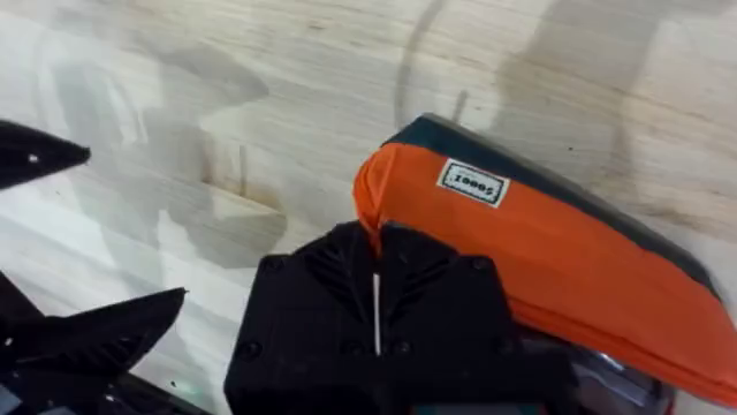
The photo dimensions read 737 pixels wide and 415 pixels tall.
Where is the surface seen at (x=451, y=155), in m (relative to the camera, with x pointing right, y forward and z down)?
(0.047, 0.252, -0.027)

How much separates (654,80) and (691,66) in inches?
0.67

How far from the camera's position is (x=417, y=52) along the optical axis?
26.6 centimetres

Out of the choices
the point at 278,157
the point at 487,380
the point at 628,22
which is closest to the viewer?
the point at 487,380

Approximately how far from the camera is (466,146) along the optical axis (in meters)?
0.259

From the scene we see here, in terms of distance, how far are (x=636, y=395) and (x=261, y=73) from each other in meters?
0.319

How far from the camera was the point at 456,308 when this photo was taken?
124mm

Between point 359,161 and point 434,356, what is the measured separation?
0.212m

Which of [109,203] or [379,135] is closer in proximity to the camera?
[379,135]

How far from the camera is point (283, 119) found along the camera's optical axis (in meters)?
0.315

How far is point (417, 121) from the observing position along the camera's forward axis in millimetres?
270

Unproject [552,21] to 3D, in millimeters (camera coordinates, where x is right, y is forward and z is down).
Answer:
(100, 236, -101)

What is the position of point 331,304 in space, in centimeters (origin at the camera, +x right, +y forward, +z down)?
(-1.3, 12.6, 3.1)

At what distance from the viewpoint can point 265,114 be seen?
0.319m

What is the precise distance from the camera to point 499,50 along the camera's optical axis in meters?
0.250

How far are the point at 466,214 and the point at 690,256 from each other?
14.9 centimetres

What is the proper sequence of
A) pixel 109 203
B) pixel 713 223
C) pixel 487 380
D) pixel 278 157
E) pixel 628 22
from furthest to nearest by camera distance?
pixel 109 203
pixel 278 157
pixel 713 223
pixel 628 22
pixel 487 380

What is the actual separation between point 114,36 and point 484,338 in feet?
1.217

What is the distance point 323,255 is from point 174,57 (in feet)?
0.856

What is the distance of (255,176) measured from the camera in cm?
34.3

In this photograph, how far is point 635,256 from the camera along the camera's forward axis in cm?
21.9

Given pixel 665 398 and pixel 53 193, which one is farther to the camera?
pixel 53 193
